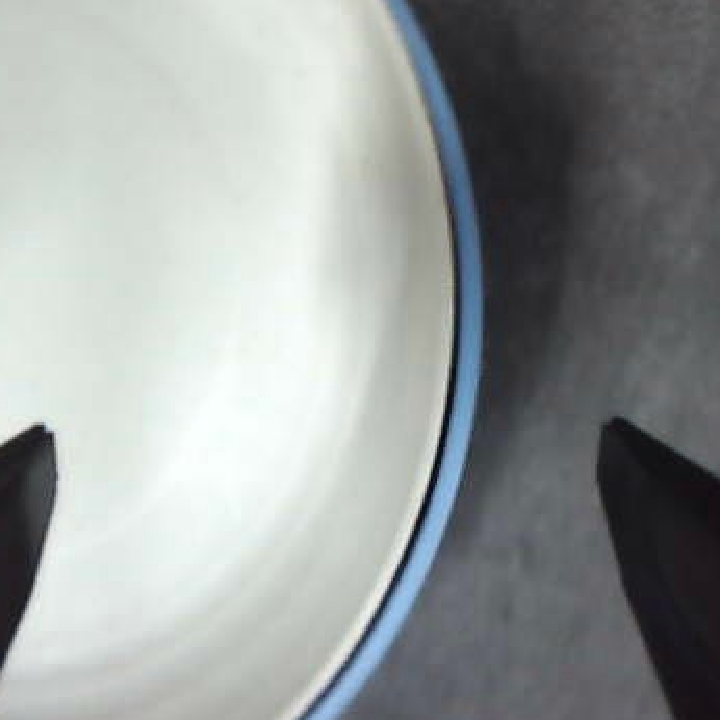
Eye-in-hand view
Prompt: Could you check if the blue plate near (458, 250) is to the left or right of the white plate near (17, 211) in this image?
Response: Right.

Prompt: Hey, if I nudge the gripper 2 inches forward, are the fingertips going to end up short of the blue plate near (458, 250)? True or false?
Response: False.

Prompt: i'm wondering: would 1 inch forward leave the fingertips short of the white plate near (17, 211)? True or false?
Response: True.

